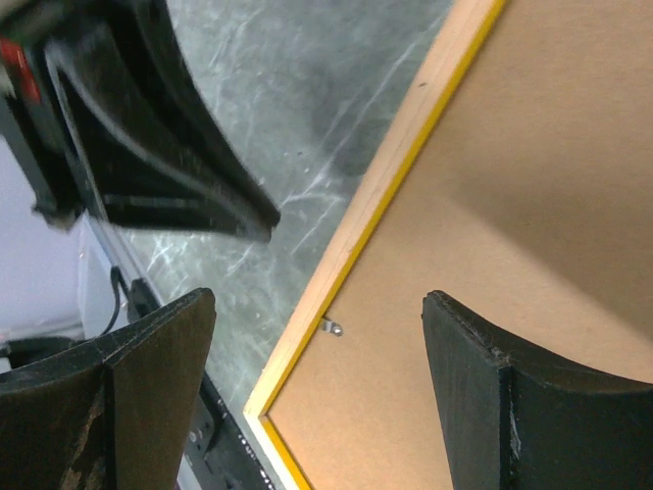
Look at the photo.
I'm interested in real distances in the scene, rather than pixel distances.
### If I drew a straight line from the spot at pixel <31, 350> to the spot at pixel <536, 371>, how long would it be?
approximately 424 mm

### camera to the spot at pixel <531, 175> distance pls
approximately 168 mm

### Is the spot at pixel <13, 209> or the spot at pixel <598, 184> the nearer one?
the spot at pixel <598, 184>

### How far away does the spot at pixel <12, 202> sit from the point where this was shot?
approximately 561 mm

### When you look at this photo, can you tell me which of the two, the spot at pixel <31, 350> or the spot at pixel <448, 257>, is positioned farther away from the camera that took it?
the spot at pixel <31, 350>

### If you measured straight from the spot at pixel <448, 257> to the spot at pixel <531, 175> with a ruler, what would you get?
approximately 51 mm

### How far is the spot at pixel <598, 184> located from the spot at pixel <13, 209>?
approximately 646 mm

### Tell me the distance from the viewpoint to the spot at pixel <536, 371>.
approximately 75 mm

